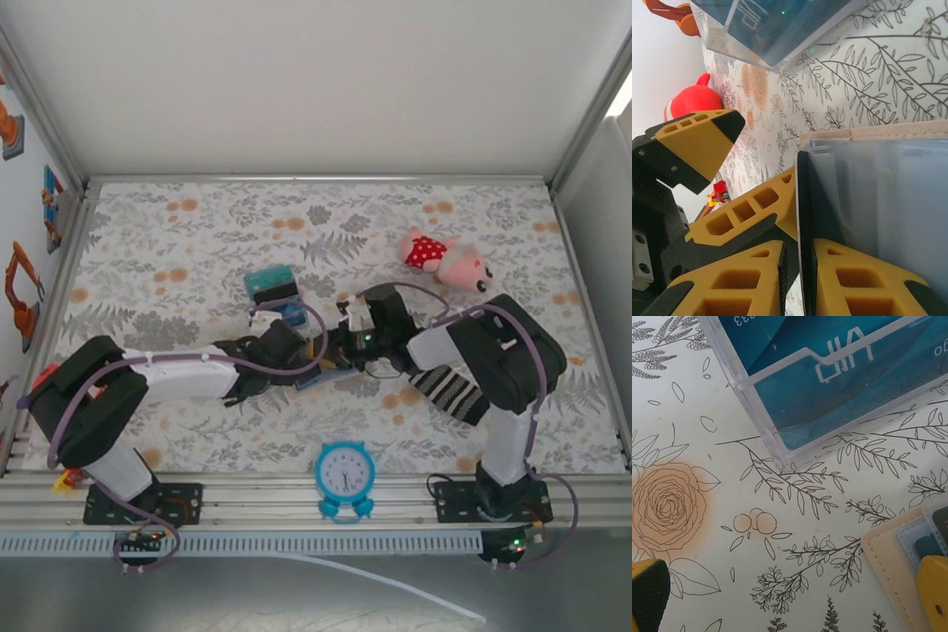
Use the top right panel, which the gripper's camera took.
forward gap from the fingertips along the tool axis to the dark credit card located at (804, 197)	1.0 inches
